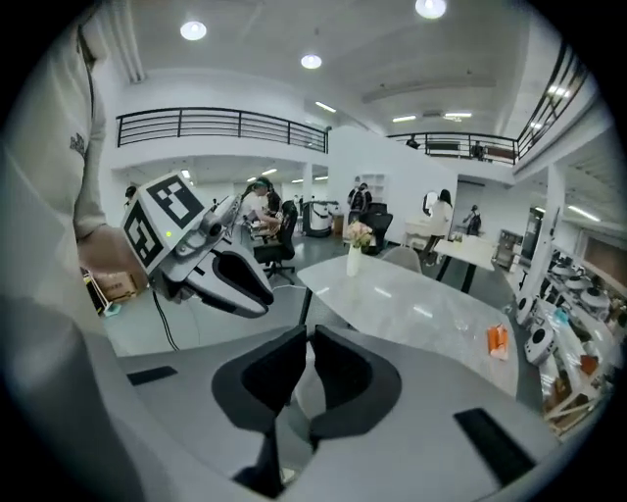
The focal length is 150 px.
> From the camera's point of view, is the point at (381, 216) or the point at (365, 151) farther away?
the point at (365, 151)
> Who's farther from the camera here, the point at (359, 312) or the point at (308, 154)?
the point at (308, 154)
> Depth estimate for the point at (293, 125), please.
3.89 m
